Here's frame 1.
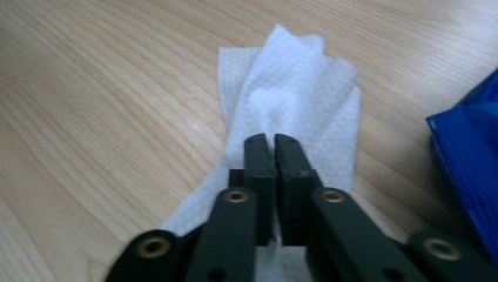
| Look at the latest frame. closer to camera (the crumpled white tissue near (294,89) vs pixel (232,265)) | Pixel (232,265). |
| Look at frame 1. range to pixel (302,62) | 5.0in. |
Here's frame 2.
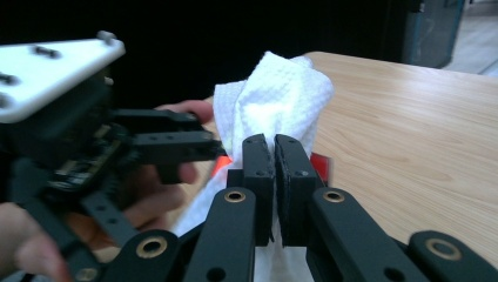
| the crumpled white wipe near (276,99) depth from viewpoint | 5.3in. |
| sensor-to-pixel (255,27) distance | 42.9in. |
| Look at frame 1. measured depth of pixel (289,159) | 3.3in. |
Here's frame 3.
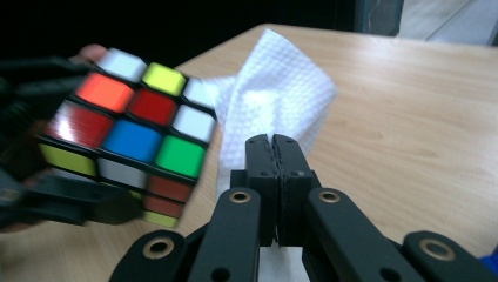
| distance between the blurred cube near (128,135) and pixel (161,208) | 1.6in. |
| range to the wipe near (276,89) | 5.6in. |
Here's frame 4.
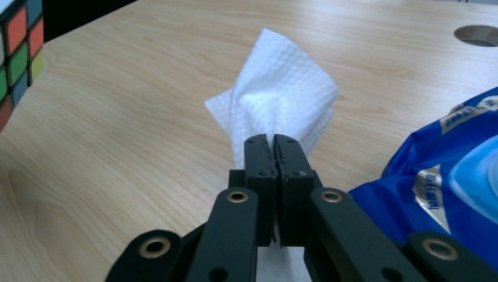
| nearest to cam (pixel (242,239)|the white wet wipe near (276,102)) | Pixel (242,239). |
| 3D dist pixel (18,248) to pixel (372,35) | 15.2in. |
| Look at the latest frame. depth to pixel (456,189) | 5.3in. |
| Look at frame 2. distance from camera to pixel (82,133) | 5.4in. |
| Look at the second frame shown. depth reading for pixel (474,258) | 2.0in. |
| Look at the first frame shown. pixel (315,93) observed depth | 4.5in. |
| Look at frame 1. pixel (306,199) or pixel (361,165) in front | Pixel (306,199). |
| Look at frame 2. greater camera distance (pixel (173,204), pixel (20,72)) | Pixel (173,204). |
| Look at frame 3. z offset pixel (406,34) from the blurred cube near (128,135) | 67.9in. |
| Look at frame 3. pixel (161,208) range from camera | 5.2in. |
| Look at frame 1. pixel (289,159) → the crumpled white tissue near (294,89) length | 1.8in. |
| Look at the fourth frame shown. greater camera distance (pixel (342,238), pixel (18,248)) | Pixel (18,248). |
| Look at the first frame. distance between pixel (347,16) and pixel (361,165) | 4.0in. |
